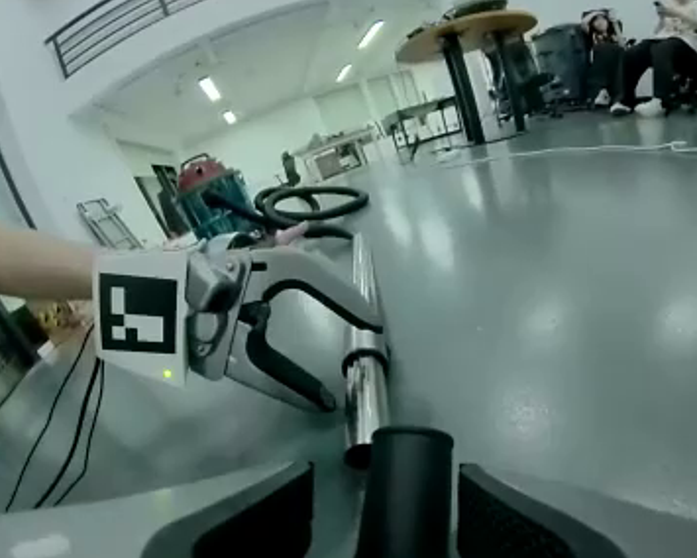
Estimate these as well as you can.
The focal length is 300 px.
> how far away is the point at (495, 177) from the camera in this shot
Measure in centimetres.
around 82.8 cm
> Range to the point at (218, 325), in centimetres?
around 22.7 cm
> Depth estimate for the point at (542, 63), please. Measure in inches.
around 108.7 in
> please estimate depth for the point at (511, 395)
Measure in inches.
around 8.1 in
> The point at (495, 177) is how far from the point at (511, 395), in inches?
around 31.7 in
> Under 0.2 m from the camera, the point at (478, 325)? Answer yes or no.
no
